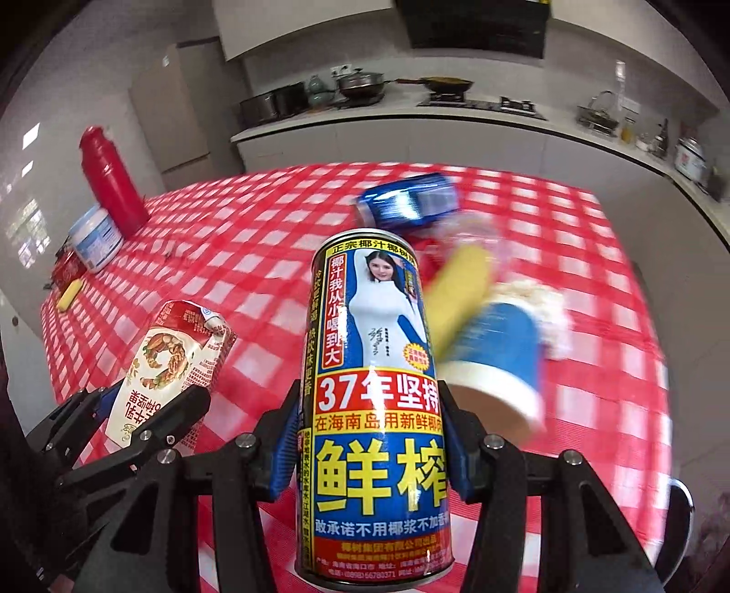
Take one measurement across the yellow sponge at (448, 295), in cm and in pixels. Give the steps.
Physical size ≈ 3.6 cm
Opposite edges: (431, 282), (474, 315)
Size in the image = √((474 − 431)² + (315 − 282)²) = 54 px
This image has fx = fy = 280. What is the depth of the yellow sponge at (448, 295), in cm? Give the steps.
Distance = focal length × physical size ÷ size in the image = 280 × 3.6 ÷ 54 = 18.7 cm
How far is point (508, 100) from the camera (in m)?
1.144
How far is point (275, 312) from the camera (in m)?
0.264
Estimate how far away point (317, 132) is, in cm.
149.3
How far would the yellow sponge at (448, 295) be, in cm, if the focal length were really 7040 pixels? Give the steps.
Distance = focal length × physical size ÷ size in the image = 7040 × 3.6 ÷ 54 = 469.3 cm
